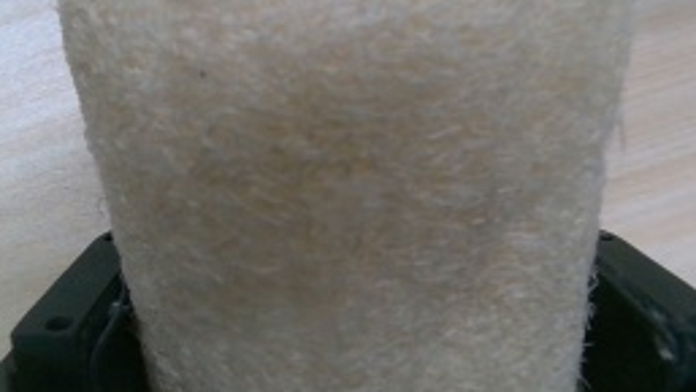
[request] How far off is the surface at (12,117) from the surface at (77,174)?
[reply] I'd say 1.7 cm.
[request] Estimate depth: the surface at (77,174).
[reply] The depth is 11.9 cm.
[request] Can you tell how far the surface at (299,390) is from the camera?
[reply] It's about 6.1 cm away.
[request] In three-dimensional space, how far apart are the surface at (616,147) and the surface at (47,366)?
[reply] About 13.6 cm, straight-line.
